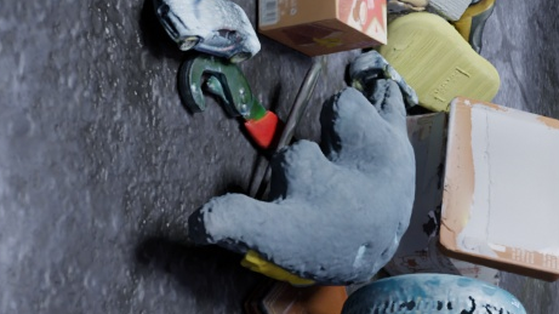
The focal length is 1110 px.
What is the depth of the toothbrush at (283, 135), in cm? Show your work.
Edges: (323, 61), (248, 195)
Actual span across the view ~ 12.2 cm
Apparent span = sqrt((323 - 248)**2 + (195 - 61)**2) = 154 px
Distance from the camera = focal length * actual span / apparent span = 1110 * 12.2 / 154 = 87.9 cm
